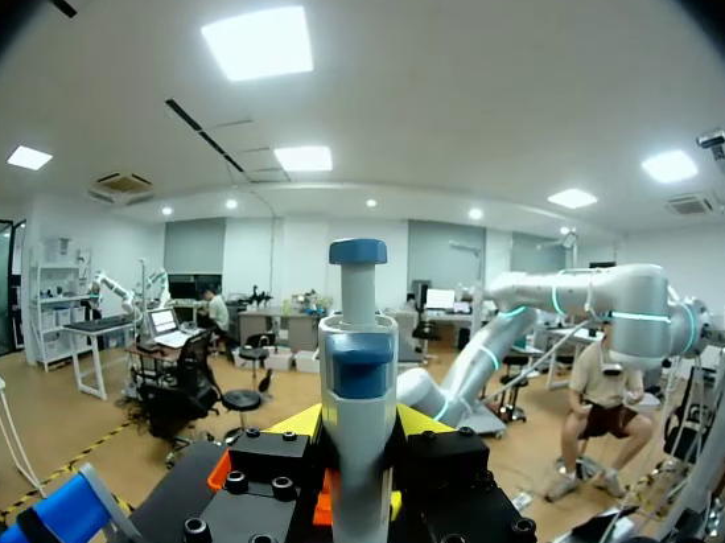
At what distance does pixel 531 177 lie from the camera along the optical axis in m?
2.920

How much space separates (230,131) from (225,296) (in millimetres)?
3807

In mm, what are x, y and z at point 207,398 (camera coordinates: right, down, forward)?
(-991, 785, 1459)

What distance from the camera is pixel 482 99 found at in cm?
168.5

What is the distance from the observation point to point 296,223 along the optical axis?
521.4 centimetres

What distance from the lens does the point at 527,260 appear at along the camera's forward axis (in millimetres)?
5495

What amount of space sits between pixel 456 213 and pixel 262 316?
144.45 inches

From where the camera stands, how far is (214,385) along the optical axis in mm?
1621

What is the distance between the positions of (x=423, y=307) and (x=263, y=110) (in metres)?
4.169

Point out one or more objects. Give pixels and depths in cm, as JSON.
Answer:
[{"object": "pipette", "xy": [357, 394], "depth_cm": 8.4}]

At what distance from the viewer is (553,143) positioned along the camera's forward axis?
6.593 ft

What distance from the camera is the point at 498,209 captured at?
4248 millimetres

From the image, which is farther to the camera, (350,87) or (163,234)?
(163,234)

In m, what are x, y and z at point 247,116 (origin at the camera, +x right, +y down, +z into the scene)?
(-0.965, -1.359, 2.008)

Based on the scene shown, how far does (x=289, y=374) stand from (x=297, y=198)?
263.7 cm

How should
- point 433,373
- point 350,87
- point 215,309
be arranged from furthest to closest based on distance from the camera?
point 215,309
point 433,373
point 350,87

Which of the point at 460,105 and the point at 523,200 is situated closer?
the point at 460,105

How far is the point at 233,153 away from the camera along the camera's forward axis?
269.9 cm
